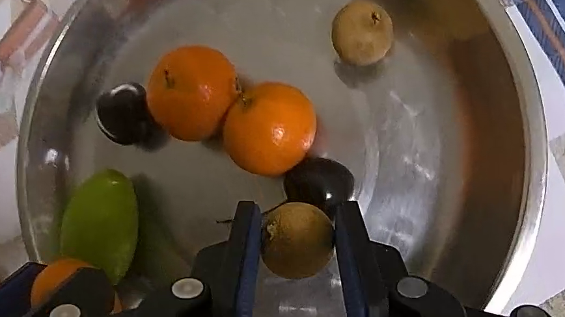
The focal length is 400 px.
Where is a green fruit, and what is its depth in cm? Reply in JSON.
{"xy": [101, 217], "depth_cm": 15.3}
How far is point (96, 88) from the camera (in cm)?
19.3
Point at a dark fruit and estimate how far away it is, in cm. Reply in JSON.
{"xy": [318, 182], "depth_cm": 14.3}
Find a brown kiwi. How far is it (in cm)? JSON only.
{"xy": [361, 29], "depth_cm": 15.0}
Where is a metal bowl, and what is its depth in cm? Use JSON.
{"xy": [437, 132], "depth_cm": 15.3}
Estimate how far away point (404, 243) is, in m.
0.147
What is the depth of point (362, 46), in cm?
15.1
